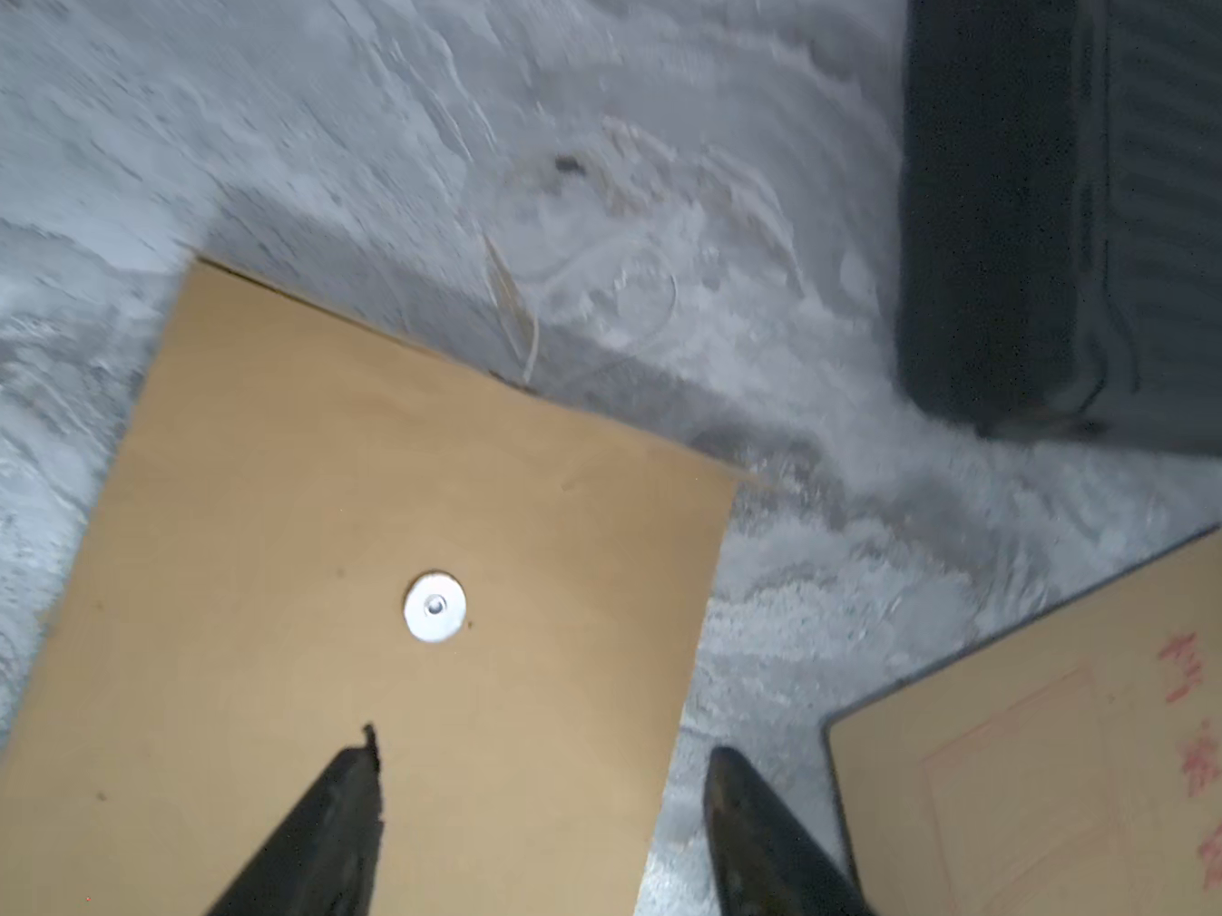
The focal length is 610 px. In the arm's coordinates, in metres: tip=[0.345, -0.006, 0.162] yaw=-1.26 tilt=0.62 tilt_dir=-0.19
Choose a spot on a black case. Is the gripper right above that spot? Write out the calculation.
Black case: at (1145, 302)
Spot straight below the gripper: (419, 607)
Gap right in the image ≈ 0.300 m
Gap up in the image ≈ 0.118 m
Image right, in the arm's axes = (cos(yaw), sin(yaw)) = (cos(-1.26), sin(-1.26)) = (0.306, -0.952)
Image up, in the arm's axes = (-sin(yaw), cos(yaw)) = (0.952, 0.306)
Move = gap right × image right + gap up × image up = 0.300 × (0.306, -0.952) + 0.118 × (0.952, 0.306) = (0.204, -0.249) m
Goal = tip + move = (0.345, -0.006) + (0.204, -0.249) = (0.549, -0.255) m
Distance to move = √(0.204² + (-0.249)²) = 0.322 m
Lined up (within 0.02 m)? 0.322 ≥ 0.02, so no
